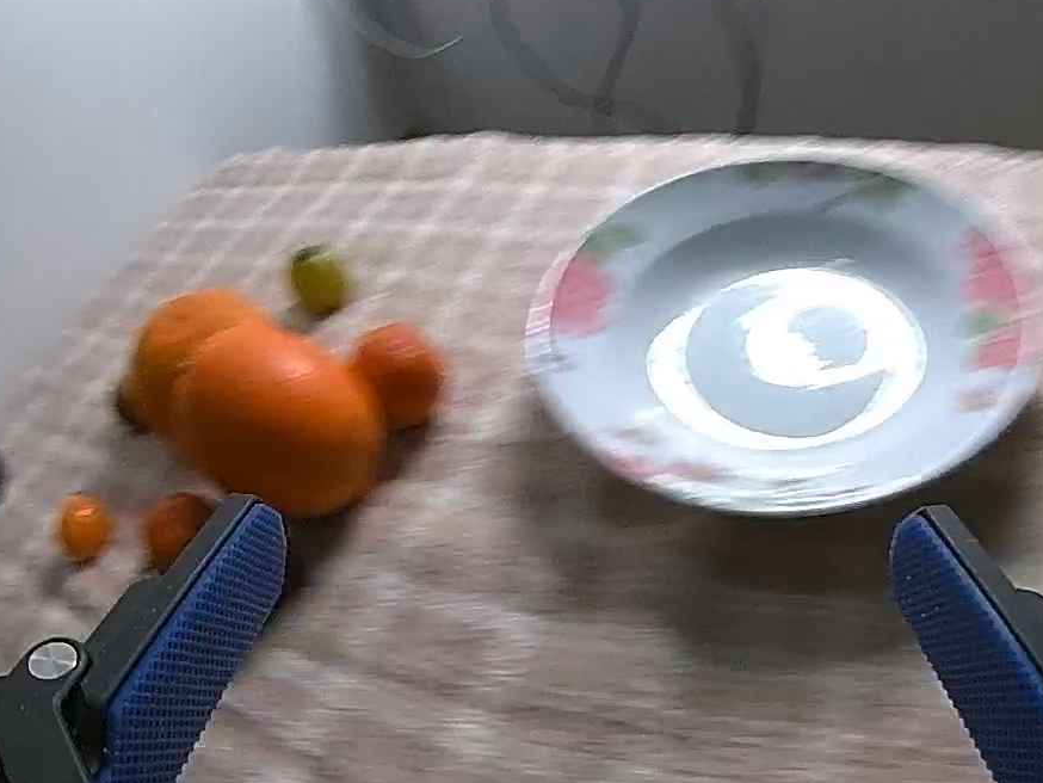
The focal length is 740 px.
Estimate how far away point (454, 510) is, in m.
0.253
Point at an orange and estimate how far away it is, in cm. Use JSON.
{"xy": [401, 365], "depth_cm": 27.1}
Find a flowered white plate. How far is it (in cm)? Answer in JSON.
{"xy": [772, 333], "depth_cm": 28.2}
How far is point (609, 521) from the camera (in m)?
0.238
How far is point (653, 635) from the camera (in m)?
0.202
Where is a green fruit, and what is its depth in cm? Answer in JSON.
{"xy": [315, 273], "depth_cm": 35.1}
